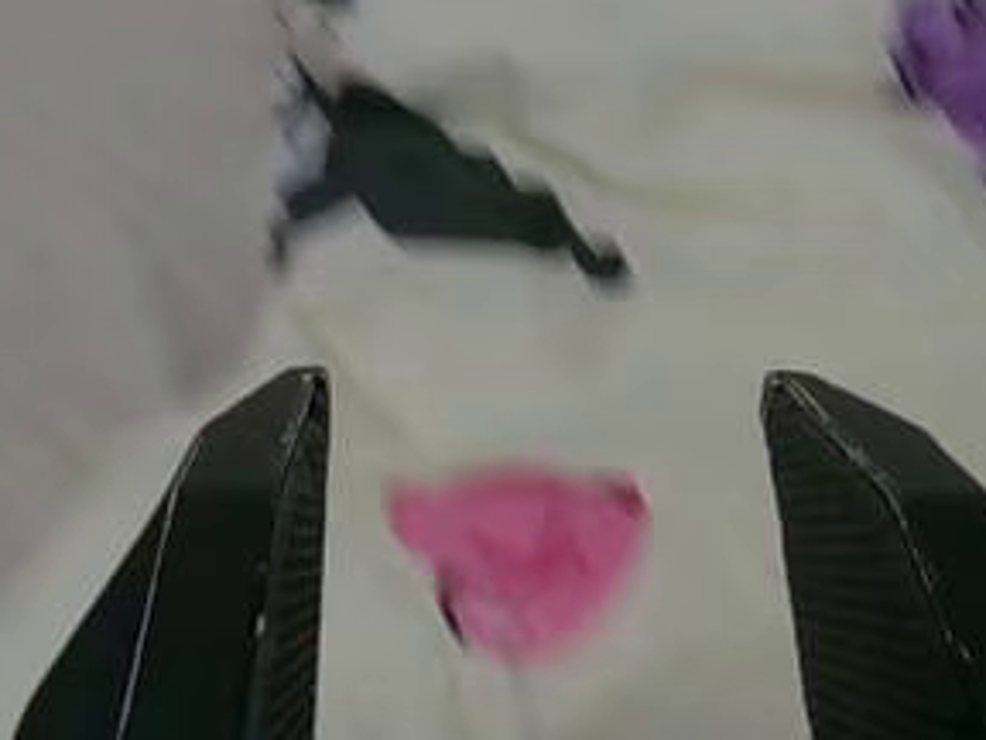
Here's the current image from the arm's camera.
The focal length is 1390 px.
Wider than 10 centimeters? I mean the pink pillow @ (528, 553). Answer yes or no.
No.
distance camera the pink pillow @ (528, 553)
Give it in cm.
About 36.8 centimeters.
